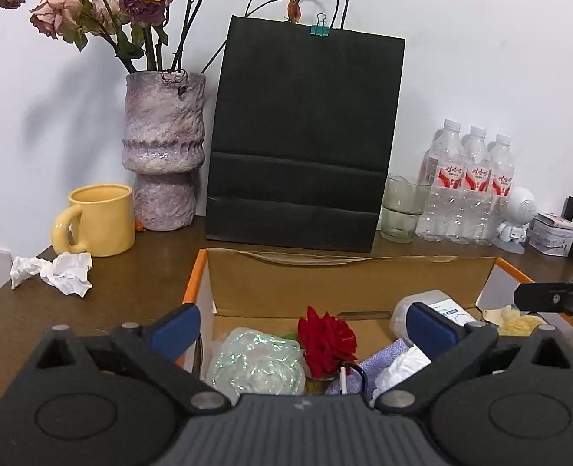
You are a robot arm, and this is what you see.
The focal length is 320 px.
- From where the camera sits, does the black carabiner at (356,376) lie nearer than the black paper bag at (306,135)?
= yep
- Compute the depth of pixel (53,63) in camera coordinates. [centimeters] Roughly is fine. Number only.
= 46
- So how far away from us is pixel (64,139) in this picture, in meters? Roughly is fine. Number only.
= 0.52
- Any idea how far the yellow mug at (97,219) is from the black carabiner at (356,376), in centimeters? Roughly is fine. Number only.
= 35
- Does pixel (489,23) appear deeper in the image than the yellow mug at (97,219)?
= yep
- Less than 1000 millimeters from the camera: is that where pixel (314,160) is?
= yep
